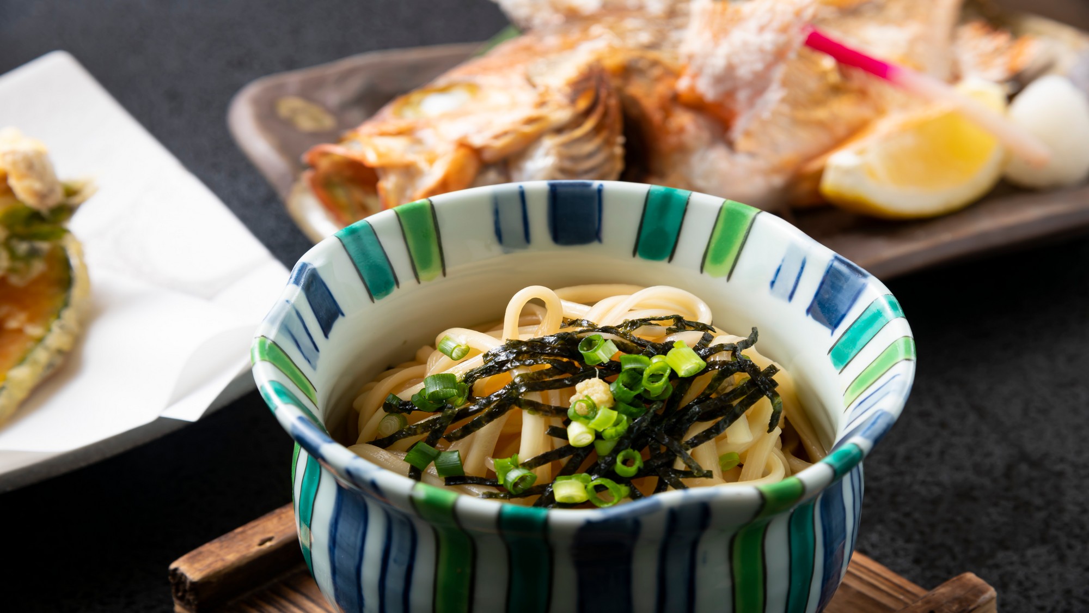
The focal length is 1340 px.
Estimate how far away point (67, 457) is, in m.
0.31
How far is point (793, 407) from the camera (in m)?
0.25
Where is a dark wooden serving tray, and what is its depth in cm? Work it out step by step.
Position in the image: (294, 590)
Endpoints: (170, 570), (993, 596)
Size in pixels = √((993 − 170)² + (596 − 570)²) = 823 px
Physical size ≈ 16.5 cm
Distance = focal length × physical size ÷ size in pixels = 1340 × 16.5 ÷ 823 = 26.9 cm
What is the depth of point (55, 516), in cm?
32.4
